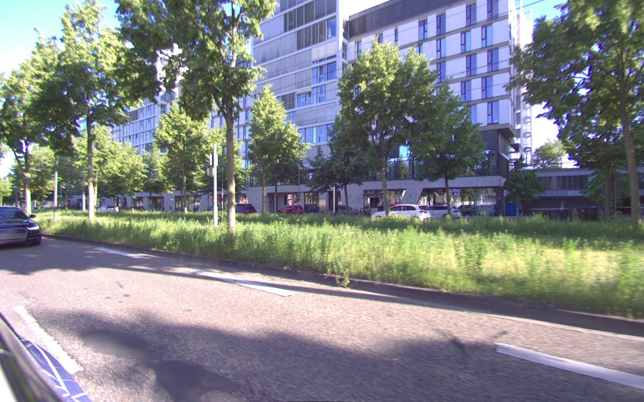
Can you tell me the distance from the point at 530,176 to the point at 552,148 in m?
13.8

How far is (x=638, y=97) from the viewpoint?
1258cm

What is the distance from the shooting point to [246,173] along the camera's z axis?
45.9 m

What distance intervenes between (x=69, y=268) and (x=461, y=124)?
89.0 feet

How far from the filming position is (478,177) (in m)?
38.9

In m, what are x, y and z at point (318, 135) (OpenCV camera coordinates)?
(0.21, -9.39, 50.01)

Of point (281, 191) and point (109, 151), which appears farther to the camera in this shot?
point (281, 191)

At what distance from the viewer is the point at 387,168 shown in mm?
19255

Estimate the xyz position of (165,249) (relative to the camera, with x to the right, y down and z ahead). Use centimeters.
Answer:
(-419, 134, 926)

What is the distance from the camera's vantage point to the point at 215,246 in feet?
26.6

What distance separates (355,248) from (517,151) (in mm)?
42269

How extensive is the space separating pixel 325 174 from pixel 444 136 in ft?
61.0

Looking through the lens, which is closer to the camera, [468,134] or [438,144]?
[438,144]

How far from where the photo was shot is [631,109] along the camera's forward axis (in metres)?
12.8

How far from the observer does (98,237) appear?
1229 centimetres

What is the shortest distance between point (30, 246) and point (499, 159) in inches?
1640

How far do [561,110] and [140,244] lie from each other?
1573 cm

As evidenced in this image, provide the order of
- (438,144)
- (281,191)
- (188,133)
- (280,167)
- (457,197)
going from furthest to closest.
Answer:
(281,191) → (457,197) → (280,167) → (188,133) → (438,144)

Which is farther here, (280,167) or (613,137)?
(280,167)

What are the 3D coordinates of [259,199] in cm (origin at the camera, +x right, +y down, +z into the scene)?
(-1040, -9, 6028)

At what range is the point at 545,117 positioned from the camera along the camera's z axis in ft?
46.0

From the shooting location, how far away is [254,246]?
7933 millimetres

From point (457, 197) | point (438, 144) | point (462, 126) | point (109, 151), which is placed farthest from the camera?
point (109, 151)
